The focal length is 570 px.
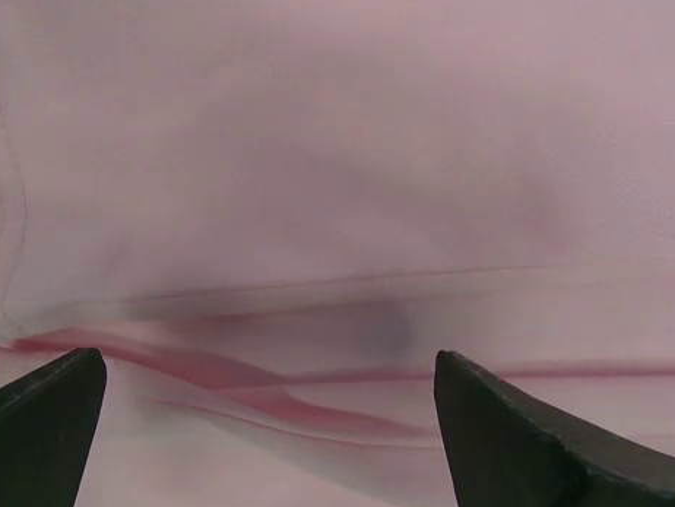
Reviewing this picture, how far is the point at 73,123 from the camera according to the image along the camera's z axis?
0.160 metres

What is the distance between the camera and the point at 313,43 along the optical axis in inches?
5.98

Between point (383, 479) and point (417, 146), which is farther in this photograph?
point (383, 479)

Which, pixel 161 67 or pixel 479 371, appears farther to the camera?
pixel 161 67

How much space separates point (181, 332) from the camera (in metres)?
0.175

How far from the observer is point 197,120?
0.520ft

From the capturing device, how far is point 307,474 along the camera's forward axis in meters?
0.186

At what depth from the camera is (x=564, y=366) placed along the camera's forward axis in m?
0.171

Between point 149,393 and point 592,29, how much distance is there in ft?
0.542

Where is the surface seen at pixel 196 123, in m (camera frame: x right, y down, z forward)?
(-0.040, -0.036, 0.159)

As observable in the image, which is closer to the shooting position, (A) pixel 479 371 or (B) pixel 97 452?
(A) pixel 479 371

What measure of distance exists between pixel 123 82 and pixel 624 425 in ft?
0.585

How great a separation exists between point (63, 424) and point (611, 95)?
155 millimetres

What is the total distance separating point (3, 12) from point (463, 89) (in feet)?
0.421

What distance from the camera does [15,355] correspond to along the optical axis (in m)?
0.181

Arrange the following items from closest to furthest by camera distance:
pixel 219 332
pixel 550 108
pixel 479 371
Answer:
pixel 479 371 → pixel 550 108 → pixel 219 332

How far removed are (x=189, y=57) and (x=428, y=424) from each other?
130 millimetres

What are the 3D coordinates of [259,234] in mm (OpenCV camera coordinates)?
(-23, -5, 166)

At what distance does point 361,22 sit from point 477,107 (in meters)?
0.038

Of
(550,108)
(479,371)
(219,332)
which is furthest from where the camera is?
(219,332)

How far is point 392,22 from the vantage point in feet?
0.491

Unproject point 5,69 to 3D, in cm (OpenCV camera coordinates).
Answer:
(-9.5, -5.3, 15.7)

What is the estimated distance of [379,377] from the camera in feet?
0.577
